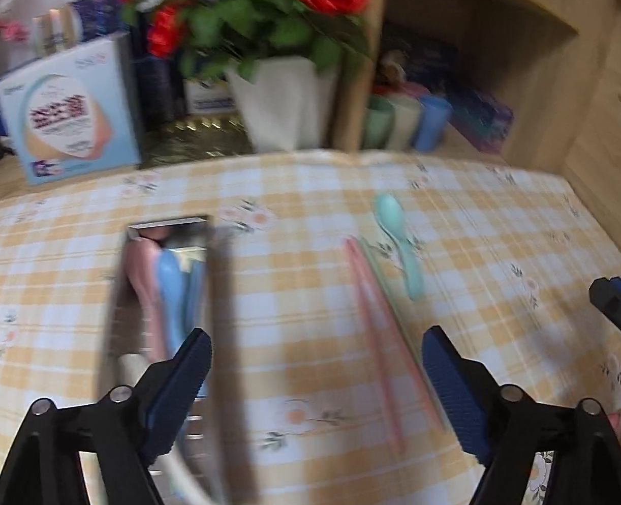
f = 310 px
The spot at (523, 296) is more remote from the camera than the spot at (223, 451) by 12 cm.
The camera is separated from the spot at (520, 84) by 50 cm.
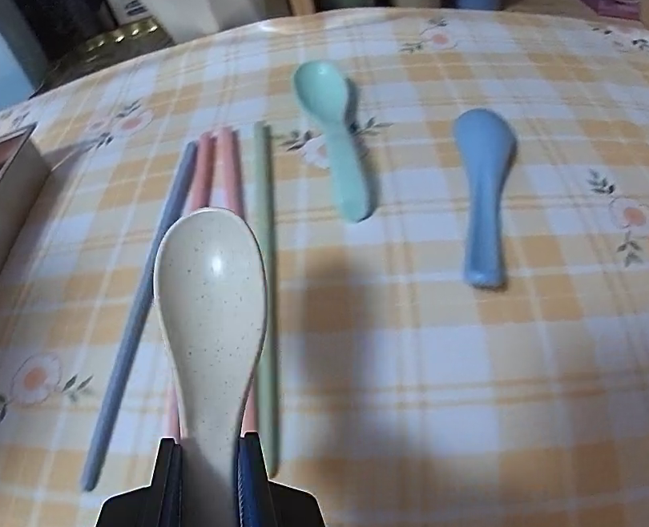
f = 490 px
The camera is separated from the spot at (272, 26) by 42 cm.
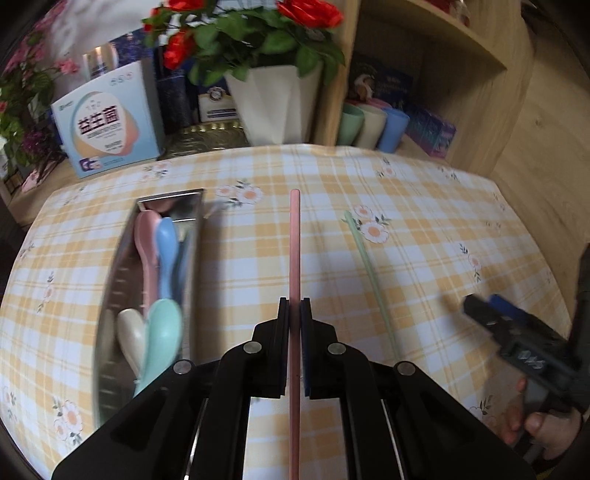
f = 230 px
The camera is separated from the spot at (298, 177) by 34 cm.
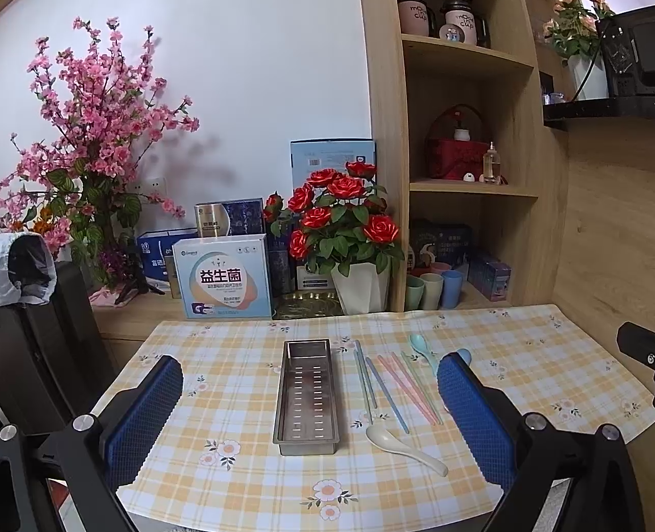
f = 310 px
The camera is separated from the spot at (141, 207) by 101 cm.
